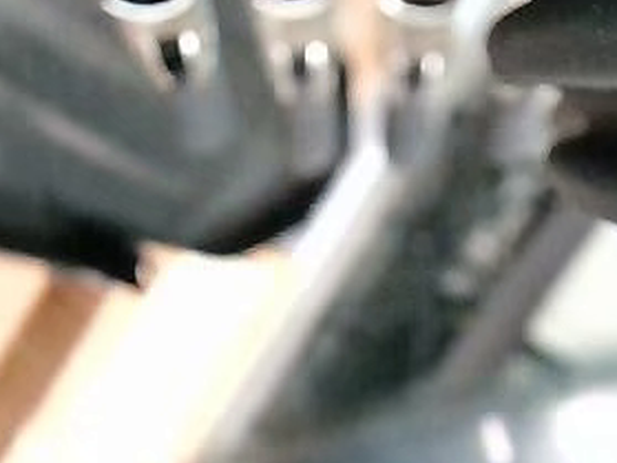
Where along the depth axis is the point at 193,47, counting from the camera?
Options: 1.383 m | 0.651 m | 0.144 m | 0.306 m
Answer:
0.144 m
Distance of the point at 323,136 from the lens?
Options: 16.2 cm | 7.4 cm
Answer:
16.2 cm
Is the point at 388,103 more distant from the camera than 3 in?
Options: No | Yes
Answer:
Yes
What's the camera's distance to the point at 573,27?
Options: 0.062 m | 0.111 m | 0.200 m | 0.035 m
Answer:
0.062 m
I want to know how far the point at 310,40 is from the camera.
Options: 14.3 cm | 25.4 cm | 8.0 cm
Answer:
14.3 cm
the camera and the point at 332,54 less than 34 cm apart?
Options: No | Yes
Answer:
Yes
